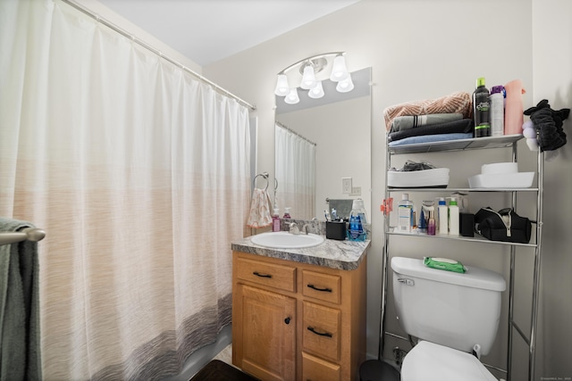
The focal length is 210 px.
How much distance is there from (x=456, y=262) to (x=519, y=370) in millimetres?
674

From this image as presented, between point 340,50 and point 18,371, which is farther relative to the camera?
point 340,50

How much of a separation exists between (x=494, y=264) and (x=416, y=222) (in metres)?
0.42

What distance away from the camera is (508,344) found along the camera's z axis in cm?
110

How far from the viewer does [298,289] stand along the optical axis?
3.80 feet

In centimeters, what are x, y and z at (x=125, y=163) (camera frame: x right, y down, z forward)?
(-82, -14, 110)

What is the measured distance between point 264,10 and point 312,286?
6.18 feet

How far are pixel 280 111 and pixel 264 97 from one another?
236 millimetres

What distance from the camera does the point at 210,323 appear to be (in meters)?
1.52

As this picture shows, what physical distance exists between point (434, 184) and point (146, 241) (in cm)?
154

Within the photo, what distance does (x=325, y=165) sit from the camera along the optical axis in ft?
5.19

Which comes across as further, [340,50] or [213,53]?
[213,53]

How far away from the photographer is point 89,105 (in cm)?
98

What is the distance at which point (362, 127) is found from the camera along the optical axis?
1463 millimetres

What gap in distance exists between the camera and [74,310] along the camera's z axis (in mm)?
901

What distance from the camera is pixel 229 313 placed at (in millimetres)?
1701

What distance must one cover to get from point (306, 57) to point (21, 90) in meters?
1.60

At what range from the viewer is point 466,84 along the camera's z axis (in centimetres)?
121

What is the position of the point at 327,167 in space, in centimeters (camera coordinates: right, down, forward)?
(31, -17, 158)

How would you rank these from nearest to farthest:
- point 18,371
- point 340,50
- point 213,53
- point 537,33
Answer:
point 18,371 → point 537,33 → point 340,50 → point 213,53

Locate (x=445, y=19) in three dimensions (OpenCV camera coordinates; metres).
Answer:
(0.94, -1.01, 1.25)

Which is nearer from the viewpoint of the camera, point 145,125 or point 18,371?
point 18,371

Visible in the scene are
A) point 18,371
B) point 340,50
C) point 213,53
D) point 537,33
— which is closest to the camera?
point 18,371
